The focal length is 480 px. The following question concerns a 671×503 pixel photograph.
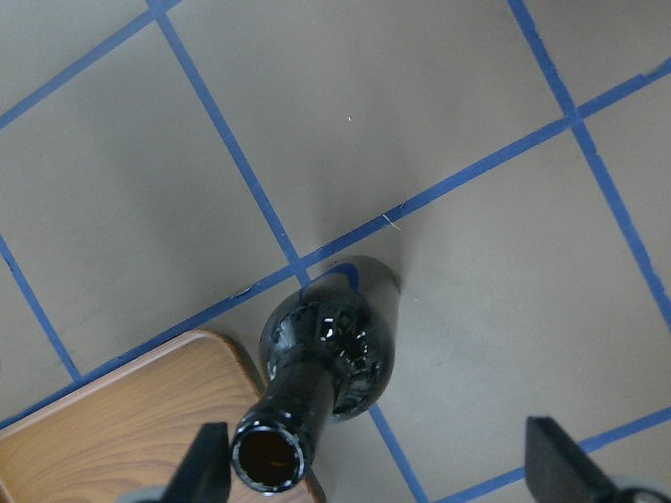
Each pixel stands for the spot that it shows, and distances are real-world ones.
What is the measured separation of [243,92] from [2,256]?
0.280 meters

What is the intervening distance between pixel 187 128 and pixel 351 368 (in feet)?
0.895

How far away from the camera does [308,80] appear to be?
38.7 centimetres

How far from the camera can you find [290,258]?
16.13 inches

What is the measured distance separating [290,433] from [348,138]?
0.894 feet

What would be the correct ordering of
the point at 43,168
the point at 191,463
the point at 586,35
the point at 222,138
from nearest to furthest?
1. the point at 191,463
2. the point at 586,35
3. the point at 222,138
4. the point at 43,168

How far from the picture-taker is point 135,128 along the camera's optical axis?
41.5cm

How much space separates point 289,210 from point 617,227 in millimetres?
255

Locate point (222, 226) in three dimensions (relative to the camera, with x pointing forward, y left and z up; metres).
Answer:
(0.415, 0.102, 0.018)

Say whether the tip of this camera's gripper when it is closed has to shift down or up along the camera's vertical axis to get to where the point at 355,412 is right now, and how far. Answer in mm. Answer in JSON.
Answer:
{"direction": "down", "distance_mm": 23}

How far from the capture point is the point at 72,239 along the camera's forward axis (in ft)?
1.439

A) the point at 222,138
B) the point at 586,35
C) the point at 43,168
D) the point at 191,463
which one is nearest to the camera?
the point at 191,463

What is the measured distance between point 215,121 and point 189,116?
23 millimetres

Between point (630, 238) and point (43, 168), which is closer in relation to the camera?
point (630, 238)

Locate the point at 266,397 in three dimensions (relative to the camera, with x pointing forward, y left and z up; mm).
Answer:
(181, 28, -56)

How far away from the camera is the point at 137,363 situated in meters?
0.443

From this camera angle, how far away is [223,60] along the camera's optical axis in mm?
395

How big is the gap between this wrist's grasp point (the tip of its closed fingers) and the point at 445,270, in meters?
0.246

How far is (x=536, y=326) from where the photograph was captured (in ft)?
1.266

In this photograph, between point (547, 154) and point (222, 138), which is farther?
point (222, 138)

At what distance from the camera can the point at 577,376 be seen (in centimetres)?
38.6

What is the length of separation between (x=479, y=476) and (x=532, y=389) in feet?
0.292

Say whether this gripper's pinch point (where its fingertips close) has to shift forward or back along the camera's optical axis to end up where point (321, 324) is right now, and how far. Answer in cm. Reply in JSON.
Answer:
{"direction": "forward", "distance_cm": 7.7}

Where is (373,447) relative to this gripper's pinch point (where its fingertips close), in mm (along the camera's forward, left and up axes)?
(261, -17, -114)

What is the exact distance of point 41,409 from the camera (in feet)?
1.531

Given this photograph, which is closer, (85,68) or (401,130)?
(401,130)

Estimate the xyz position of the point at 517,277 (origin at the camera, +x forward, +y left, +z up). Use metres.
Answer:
(0.383, -0.139, -0.023)
